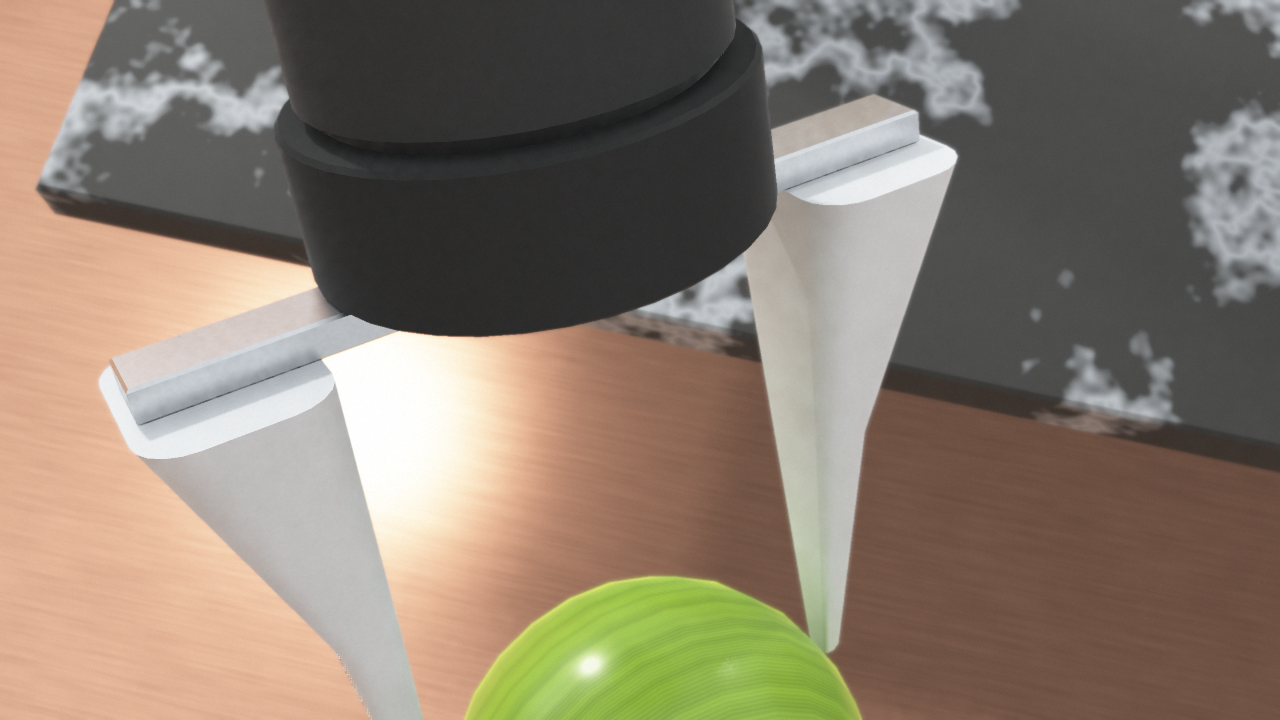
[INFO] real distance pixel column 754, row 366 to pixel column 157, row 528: 0.510 metres
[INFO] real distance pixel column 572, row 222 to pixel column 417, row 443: 1.085 metres
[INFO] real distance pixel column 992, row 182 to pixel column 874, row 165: 0.438 metres
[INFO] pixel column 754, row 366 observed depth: 1.287 metres
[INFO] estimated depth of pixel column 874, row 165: 0.253 metres
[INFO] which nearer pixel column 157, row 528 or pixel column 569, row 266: pixel column 569, row 266
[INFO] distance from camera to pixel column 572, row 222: 0.198 metres
